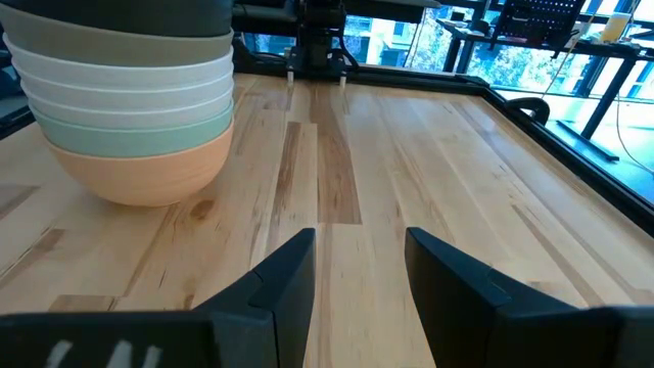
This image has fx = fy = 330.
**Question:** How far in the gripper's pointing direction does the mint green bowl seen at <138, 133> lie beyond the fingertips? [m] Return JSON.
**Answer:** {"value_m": 0.133}

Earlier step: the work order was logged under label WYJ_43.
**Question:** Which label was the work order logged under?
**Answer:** WYJ_43

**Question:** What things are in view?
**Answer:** A stack of bowls, a wooden tabletop, black gripper jaws, and desks with equipment by large windows are in view.

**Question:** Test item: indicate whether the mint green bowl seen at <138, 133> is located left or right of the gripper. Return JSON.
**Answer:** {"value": "left"}

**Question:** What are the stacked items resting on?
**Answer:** The wooden tabletop

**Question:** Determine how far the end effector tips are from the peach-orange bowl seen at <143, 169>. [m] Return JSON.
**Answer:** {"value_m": 0.206}

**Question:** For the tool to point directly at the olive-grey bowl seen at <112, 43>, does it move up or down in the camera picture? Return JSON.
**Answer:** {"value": "up"}

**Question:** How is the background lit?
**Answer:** Brightly, by daylight through windows

